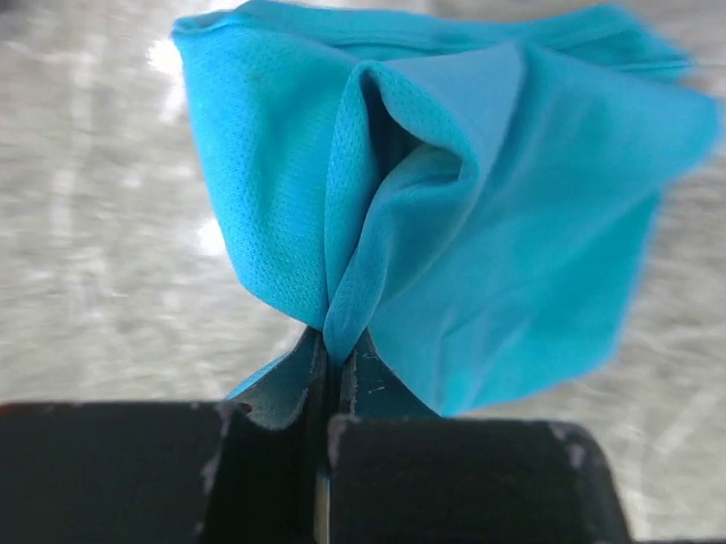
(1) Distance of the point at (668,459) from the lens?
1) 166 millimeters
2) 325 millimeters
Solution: 2
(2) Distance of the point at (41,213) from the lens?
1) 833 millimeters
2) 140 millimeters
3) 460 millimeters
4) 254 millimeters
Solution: 4
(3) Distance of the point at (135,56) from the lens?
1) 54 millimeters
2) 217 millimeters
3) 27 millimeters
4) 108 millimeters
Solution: 2
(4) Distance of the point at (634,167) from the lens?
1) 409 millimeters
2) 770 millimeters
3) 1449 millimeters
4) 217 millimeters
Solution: 4
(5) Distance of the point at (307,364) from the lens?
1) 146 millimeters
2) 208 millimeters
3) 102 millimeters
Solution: 3
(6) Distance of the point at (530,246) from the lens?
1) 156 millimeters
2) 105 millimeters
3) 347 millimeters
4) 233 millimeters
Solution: 4
